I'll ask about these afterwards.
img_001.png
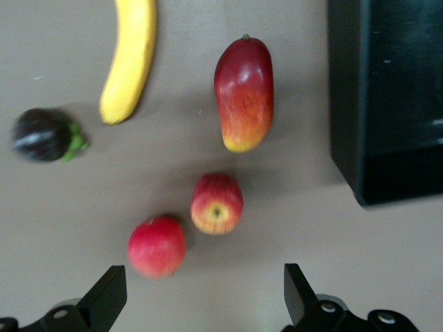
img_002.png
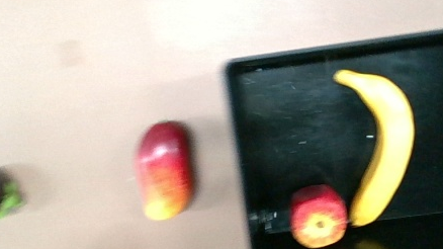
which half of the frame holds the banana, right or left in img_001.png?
left
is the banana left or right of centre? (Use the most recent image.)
right
